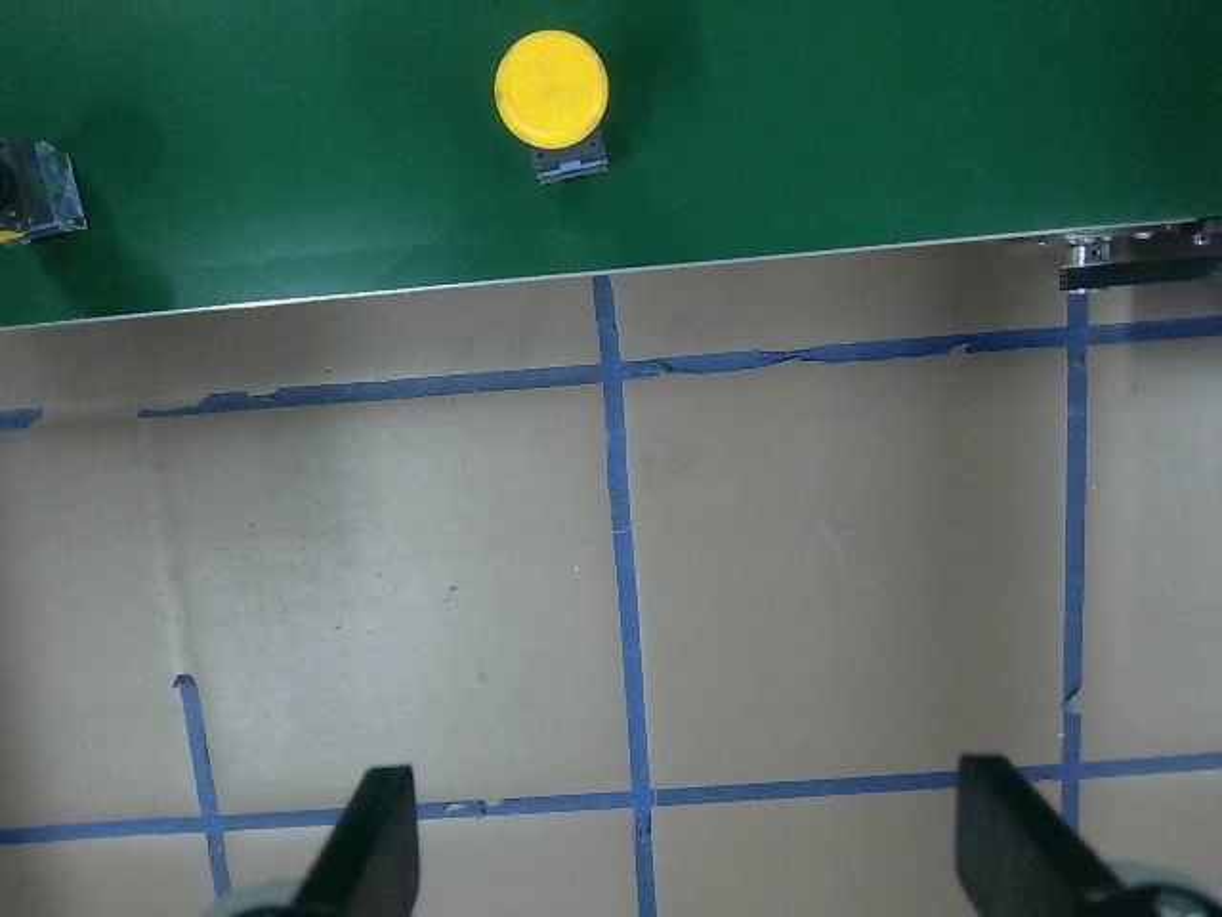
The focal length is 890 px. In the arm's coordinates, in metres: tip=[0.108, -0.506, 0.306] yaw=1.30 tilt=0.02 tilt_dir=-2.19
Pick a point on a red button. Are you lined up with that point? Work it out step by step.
Red button: pixel (35, 191)
Spot straight below the gripper: (652, 506)
Offset right in the picture ≈ -0.255 m
Offset up in the picture ≈ 0.153 m
Picture right, in the arm's axes = (cos(yaw), sin(yaw)) = (cos(1.30), sin(1.30)) = (0.267, 0.964)
Picture up, in the arm's axes = (-sin(yaw), cos(yaw)) = (-0.964, 0.267)
Move = offset right × picture right + offset up × picture up = -0.255 × (0.267, 0.964) + 0.153 × (-0.964, 0.267) = (-0.216, -0.205) m
Goal = tip + move = (0.108, -0.506) + (-0.216, -0.205) = (-0.108, -0.711) m
Length of the move = √((-0.216)² + (-0.205)²) = 0.298 m
Lined up (within 0.02 m)? 0.298 ≥ 0.02, so no
